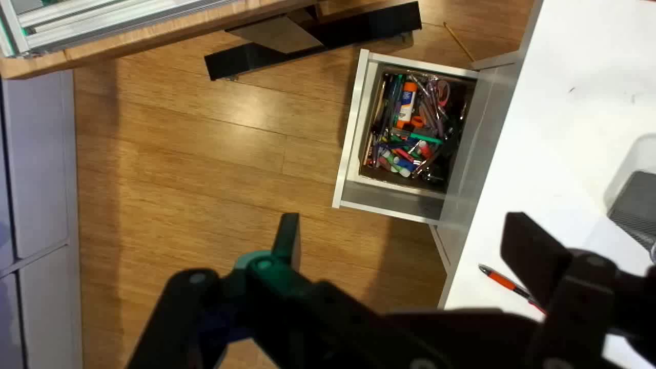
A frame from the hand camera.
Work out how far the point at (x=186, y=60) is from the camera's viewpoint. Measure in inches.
46.7 in
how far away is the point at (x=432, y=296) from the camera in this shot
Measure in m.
1.325 m
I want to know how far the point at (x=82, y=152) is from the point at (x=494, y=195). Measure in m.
1.347 m
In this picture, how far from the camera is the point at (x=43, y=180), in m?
1.172 m
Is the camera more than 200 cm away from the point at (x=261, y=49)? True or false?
False
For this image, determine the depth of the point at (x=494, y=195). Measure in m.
0.493 m
